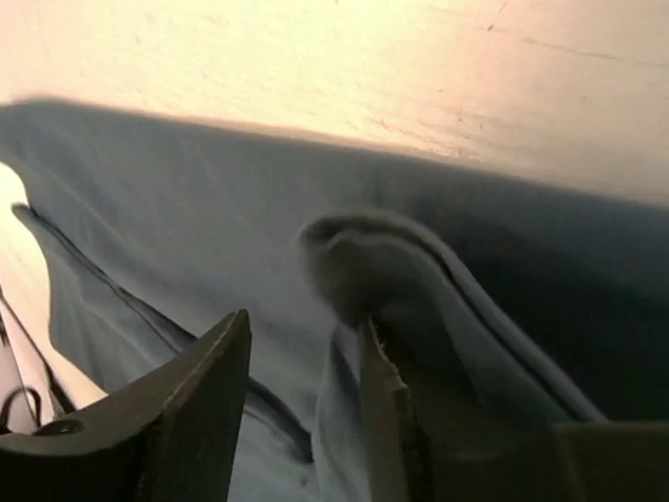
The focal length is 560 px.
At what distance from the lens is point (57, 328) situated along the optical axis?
0.460 meters

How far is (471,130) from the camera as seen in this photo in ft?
0.427

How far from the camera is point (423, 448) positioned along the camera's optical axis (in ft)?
0.222

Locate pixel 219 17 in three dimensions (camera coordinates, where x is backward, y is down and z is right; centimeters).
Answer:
(-19.1, -7.9, -3.9)

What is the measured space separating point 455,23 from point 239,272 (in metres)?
0.131

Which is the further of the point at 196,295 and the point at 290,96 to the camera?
the point at 196,295

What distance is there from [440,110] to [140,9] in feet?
0.519

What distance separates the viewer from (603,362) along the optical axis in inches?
4.67

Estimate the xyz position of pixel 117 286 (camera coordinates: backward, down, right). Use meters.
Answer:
(-0.327, 0.021, -0.127)

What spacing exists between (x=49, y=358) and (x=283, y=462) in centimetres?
51.9

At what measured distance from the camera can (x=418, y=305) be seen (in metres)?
0.140

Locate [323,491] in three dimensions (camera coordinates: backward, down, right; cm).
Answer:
(-18.0, 7.8, -0.4)

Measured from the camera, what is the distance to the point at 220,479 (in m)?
0.112

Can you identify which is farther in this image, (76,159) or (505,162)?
(76,159)

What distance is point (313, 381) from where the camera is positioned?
19.7 centimetres

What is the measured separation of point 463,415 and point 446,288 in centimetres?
4.9

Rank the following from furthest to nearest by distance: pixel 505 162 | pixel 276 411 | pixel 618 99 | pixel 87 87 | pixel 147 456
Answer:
1. pixel 87 87
2. pixel 276 411
3. pixel 505 162
4. pixel 618 99
5. pixel 147 456

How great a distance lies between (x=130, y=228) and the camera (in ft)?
0.960

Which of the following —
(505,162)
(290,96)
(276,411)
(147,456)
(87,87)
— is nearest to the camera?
(147,456)

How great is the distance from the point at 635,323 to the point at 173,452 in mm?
91

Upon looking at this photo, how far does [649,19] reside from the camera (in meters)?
0.098

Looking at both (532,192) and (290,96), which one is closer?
(532,192)

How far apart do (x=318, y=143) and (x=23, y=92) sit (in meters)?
0.323
